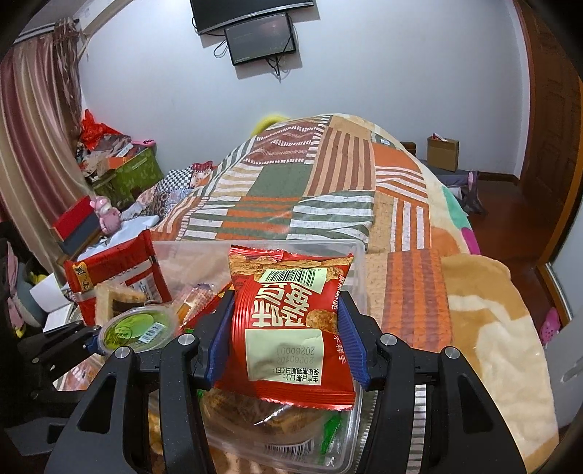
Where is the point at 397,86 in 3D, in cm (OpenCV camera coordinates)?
(70.4, -96.9, 103.2)

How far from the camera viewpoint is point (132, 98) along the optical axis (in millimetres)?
1200

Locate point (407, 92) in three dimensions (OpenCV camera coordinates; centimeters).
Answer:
(78.3, -94.7, 104.0)

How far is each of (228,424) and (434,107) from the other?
1.721 metres

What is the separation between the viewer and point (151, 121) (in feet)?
4.413

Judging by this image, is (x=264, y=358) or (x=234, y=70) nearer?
(x=264, y=358)

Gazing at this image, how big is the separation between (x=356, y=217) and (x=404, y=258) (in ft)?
0.311

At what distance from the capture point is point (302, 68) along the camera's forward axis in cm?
106.2

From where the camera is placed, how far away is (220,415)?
0.095m

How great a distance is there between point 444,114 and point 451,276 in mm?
1539

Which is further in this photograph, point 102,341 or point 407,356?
point 102,341

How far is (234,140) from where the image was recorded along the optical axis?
1.437 m

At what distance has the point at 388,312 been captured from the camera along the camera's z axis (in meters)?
0.186

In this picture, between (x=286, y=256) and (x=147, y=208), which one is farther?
(x=147, y=208)

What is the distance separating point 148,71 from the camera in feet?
3.482

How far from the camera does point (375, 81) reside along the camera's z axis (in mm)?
1043

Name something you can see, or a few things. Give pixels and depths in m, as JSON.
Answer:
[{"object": "patchwork blanket", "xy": [328, 182], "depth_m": 0.385}, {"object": "red snack packet", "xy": [291, 328], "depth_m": 0.093}]

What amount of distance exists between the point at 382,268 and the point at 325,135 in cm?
38.5
